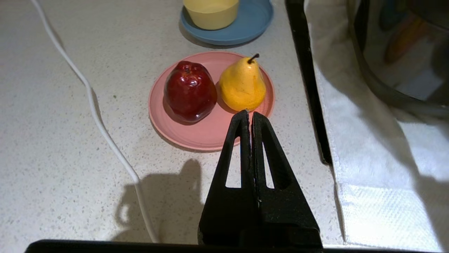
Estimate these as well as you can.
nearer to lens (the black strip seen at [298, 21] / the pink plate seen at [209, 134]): The pink plate.
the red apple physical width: 7.6 cm.
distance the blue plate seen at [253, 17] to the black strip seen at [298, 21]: 9.3 cm.
